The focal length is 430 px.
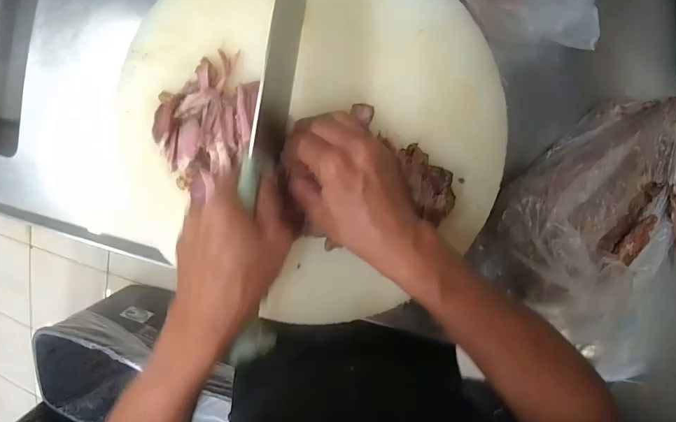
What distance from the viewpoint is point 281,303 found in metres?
0.40

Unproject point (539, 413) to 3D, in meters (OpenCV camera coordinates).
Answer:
(0.156, 0.140, 0.264)

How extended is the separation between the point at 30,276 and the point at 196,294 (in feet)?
5.02

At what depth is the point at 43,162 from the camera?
0.48m

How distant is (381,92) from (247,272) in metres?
0.20

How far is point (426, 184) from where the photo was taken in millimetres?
351

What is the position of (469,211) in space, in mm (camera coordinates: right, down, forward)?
(119, -1, 374)

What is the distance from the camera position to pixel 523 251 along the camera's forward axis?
1.292 ft

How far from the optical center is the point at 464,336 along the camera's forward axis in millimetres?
298

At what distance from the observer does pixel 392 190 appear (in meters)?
0.32

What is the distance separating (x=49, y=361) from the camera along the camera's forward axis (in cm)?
94.4

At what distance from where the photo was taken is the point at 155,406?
0.837ft

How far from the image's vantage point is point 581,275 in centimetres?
36.7

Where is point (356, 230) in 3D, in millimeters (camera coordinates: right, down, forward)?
(13, 14, 311)

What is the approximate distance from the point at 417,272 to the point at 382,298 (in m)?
0.11
